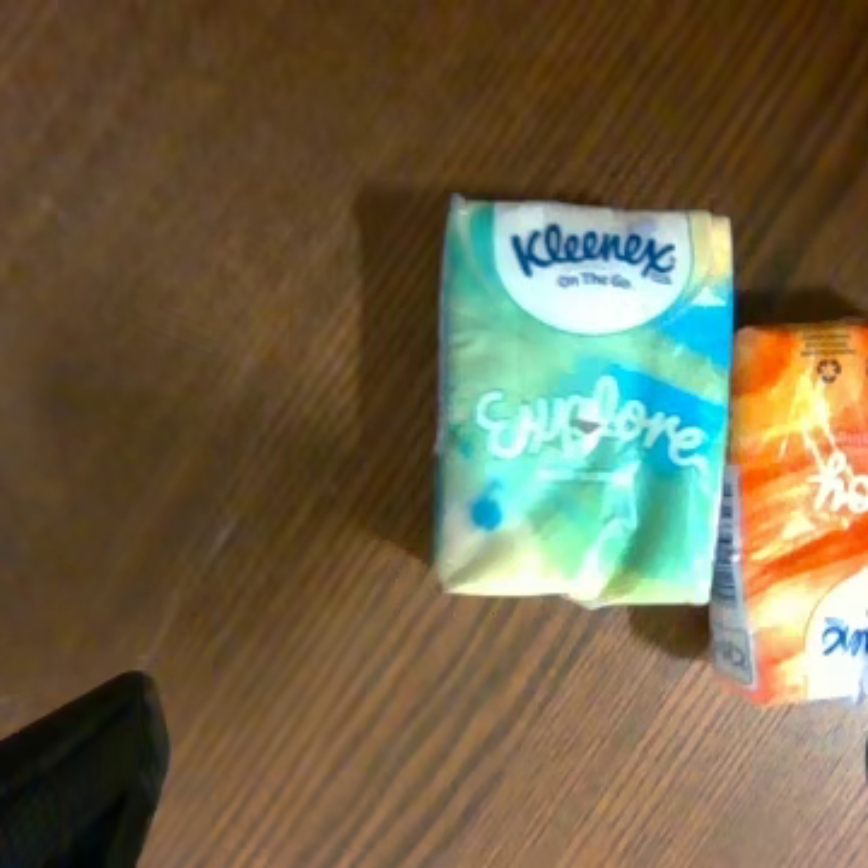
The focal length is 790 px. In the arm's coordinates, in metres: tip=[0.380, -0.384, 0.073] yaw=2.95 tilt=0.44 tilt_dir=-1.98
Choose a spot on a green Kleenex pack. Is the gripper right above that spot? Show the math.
Green Kleenex pack: at (582, 399)
Spot straight below the gripper: (478, 590)
Error right in the picture ≈ 0.017 m
Error up in the picture ≈ 0.041 m
Picture right, in the arm's axes = (cos(yaw), sin(yaw)) = (cos(2.95), sin(2.95)) = (-0.982, 0.190)
Picture up, in the arm's axes = (-sin(yaw), cos(yaw)) = (-0.190, -0.982)
Move = error right × picture right + error up × picture up = 0.017 × (-0.982, 0.190) + 0.041 × (-0.190, -0.982) = (-0.024, -0.037) m
New position = tip + move = (0.380, -0.384) + (-0.024, -0.037) = (0.356, -0.421) m
Distance to move = √((-0.024)² + (-0.037)²) = 0.044 m
Lined up (within 0.02 m)? 0.044 ≥ 0.02, so no
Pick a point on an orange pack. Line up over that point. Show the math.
Orange pack: at (861, 507)
Spot straight below the gripper: (478, 590)
Error right in the picture ≈ 0.070 m
Error up in the picture ≈ 0.021 m
Picture right, in the arm's axes = (cos(yaw), sin(yaw)) = (cos(2.95), sin(2.95)) = (-0.982, 0.190)
Picture up, in the arm's axes = (-sin(yaw), cos(yaw)) = (-0.190, -0.982)
Move = error right × picture right + error up × picture up = 0.070 × (-0.982, 0.190) + 0.021 × (-0.190, -0.982) = (-0.073, -0.007) m
New position = tip + move = (0.380, -0.384) + (-0.073, -0.007) = (0.307, -0.391) m
Distance to move = √((-0.073)² + (-0.007)²) = 0.073 m
Lined up before moving (within 0.02 m)? 0.073 ≥ 0.02, so no
